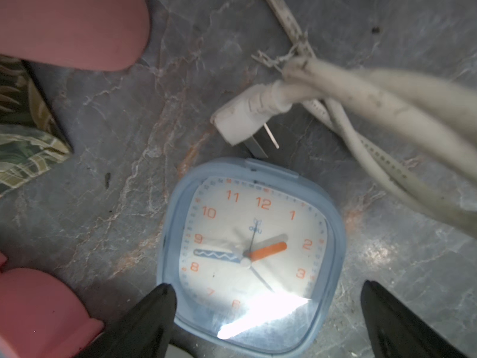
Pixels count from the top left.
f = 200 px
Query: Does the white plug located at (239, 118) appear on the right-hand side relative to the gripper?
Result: no
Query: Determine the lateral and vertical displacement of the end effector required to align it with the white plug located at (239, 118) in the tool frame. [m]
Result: The gripper should go 0.014 m to the left and 0.070 m up.
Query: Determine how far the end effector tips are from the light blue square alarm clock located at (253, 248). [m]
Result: About 0.021 m straight-line.
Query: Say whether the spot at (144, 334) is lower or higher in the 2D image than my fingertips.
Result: The spot at (144, 334) is lower in the 2D image.
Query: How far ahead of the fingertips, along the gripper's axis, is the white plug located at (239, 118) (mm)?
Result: 29 mm in the pointing direction.
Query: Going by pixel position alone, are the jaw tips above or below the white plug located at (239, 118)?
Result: In the 2D image, the jaw tips are below the white plug located at (239, 118).
